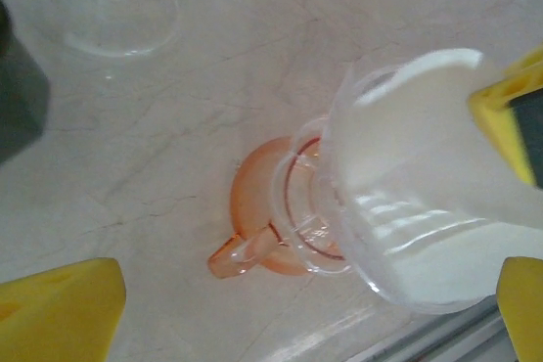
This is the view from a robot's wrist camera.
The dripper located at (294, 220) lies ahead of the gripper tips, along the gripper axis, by 0.100 meters.
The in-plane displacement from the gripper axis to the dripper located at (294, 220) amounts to 0.008 meters to the left and 0.063 meters down.
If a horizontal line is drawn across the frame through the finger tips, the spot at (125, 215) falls above it.
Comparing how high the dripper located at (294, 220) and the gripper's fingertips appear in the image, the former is higher.
